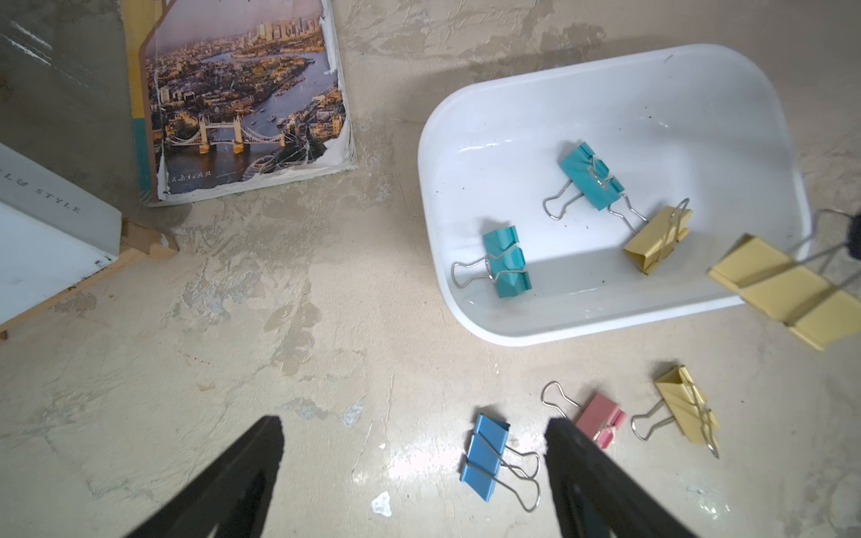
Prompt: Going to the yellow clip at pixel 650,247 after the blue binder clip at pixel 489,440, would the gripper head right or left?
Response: right

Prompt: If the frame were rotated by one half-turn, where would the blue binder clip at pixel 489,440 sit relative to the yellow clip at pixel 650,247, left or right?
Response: right

